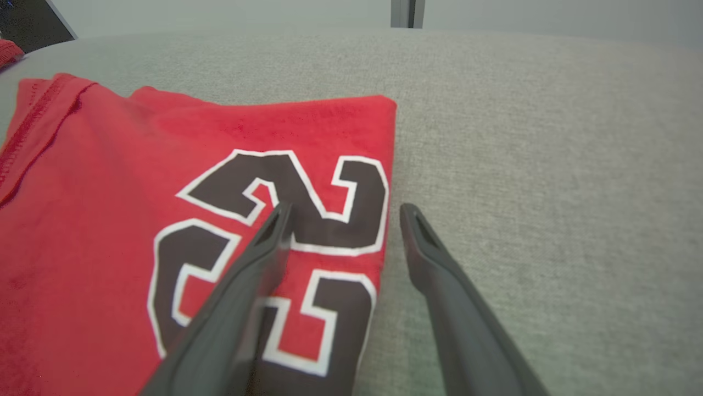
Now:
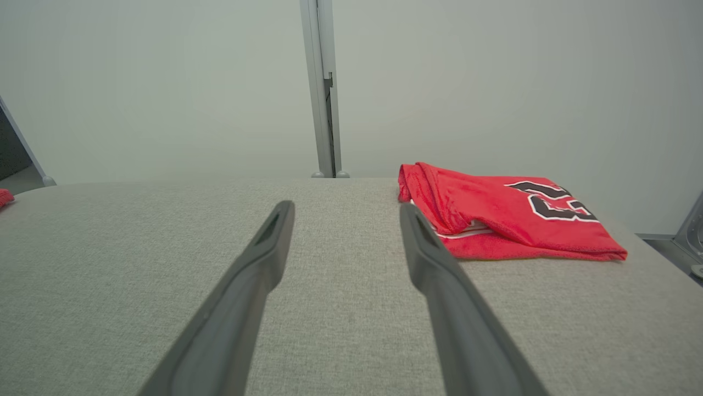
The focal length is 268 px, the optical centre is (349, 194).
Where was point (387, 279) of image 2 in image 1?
[582, 203]
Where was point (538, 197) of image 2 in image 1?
out of view
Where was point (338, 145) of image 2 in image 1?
out of view
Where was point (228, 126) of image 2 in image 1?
out of view
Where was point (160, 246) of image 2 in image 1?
hidden
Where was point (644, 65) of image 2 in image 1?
out of view
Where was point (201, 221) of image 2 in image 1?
[233, 76]
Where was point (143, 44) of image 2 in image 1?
out of view
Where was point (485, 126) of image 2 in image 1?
out of view
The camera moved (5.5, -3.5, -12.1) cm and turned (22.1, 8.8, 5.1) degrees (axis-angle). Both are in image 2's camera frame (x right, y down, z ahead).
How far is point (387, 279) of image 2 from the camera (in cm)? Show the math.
In image 1: (582, 203)
Lens distortion: small
With the camera's turn undone = (582, 203) rotated by (-22.1, -8.8, -5.1) degrees = (535, 287)
Shift in x = 535 − 387 = 148 px
Pixels from centre = 535 − 349 = 186 px
Depth = (focal length × move right − pixels from centre × move ahead) ÷ shift = (268 × 5.5 − 186 × (-12.1)) ÷ 148 = (1474 − (-2250.6)) ÷ 148 = 3724.6 ÷ 148 = 25.2 cm
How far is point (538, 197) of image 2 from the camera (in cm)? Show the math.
In image 1: out of view, so can't triangulate
Estimated depth ≈ 32.5 cm
